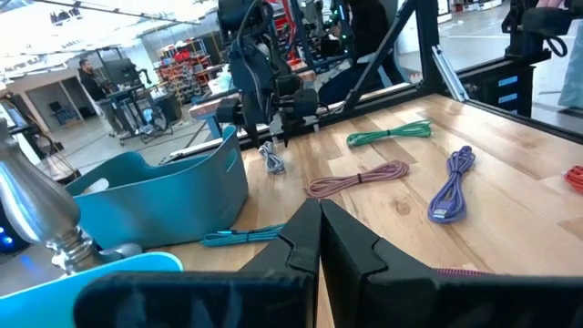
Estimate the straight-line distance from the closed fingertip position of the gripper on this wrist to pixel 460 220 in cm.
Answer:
28.3

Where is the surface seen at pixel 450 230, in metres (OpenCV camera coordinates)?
(0.169, 0.070, 0.316)

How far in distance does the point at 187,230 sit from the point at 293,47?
5.871 ft

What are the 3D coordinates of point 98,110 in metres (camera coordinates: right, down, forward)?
(-3.236, -0.928, 4.860)

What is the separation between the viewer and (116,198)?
39.6 centimetres

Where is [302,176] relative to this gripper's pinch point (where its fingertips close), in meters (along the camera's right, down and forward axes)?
(0.007, -0.001, 0.430)

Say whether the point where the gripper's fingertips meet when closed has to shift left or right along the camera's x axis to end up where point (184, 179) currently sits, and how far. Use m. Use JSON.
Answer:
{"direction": "left", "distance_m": 0.149}

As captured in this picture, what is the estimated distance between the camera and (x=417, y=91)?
744mm

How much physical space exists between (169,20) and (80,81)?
1715 millimetres

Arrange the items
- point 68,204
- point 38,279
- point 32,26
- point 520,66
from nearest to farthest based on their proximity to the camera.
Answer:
point 68,204 < point 520,66 < point 38,279 < point 32,26

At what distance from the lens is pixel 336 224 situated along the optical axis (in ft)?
0.275

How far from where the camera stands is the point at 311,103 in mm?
531

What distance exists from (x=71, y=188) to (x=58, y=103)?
216.89 inches

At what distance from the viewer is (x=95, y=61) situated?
4.698 meters

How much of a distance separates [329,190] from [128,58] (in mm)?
5431

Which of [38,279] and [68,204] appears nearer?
[68,204]

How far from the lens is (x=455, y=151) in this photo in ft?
1.519

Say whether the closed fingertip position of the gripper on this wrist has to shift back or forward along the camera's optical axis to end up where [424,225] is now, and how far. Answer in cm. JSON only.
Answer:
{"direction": "forward", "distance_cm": 22.7}

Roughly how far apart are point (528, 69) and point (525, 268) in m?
0.699

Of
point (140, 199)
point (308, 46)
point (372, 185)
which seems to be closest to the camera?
point (140, 199)

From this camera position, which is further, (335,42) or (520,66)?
(335,42)

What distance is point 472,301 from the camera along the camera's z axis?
0.117 ft

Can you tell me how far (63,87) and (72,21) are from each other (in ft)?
3.331

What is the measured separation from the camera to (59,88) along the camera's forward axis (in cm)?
465.7

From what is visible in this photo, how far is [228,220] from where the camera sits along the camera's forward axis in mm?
446

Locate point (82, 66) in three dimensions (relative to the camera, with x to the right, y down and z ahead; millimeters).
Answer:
(-3303, -1557, 4566)

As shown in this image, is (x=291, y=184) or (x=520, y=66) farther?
(x=520, y=66)
